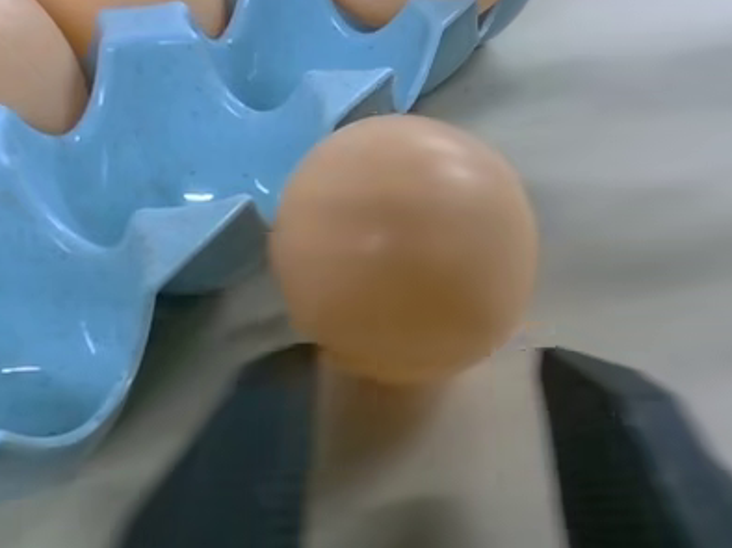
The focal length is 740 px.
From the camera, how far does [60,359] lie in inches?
4.45

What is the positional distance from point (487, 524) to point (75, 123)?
0.104 m

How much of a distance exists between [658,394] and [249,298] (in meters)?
0.081

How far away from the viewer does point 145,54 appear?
145 mm

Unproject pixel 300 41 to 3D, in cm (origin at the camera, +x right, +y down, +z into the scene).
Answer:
(-1.5, -5.4, 17.5)

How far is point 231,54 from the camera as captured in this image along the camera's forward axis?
0.165 meters

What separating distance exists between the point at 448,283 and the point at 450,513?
0.035 metres

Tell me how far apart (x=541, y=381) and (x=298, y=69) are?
97 mm

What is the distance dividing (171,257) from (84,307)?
0.017m

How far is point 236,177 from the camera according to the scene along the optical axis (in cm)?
14.6

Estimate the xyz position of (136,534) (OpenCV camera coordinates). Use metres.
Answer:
(-0.022, 0.025, 0.070)

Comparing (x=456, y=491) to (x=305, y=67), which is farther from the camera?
(x=305, y=67)

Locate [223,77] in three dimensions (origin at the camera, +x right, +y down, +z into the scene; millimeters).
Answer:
(-31, -42, 161)

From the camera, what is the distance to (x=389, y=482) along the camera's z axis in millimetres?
112

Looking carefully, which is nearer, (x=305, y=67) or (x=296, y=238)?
(x=296, y=238)

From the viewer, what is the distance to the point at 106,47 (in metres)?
0.142

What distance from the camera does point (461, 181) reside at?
0.106 meters

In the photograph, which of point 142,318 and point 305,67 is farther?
point 305,67

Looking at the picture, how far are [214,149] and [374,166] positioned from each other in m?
0.052

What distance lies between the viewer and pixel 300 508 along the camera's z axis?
82 millimetres

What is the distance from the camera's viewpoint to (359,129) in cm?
11.6
